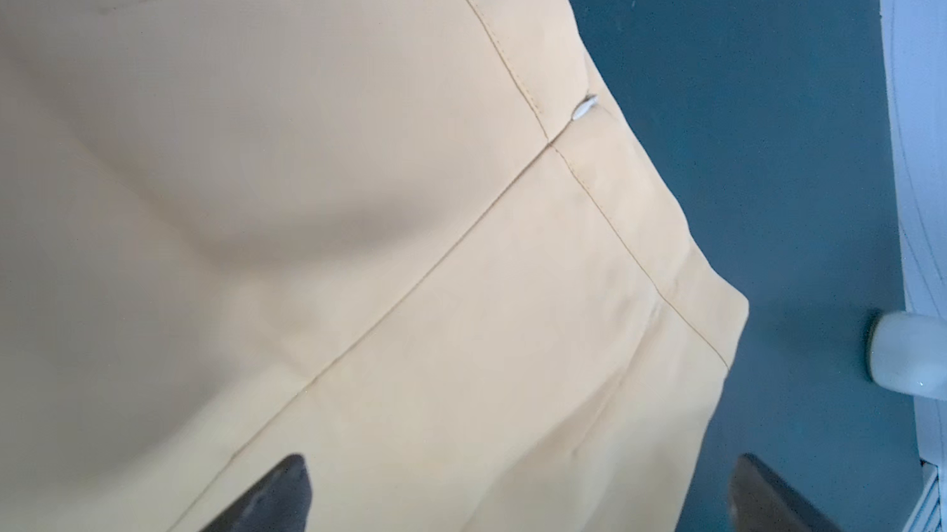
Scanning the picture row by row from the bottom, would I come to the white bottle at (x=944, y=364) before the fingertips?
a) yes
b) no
b)
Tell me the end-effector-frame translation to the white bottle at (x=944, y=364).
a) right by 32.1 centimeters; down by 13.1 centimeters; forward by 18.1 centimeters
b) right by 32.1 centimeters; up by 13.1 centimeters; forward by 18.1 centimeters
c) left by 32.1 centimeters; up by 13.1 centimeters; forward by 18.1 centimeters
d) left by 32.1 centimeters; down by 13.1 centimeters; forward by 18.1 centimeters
a)
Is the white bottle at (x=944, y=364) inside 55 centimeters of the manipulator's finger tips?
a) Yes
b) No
a)
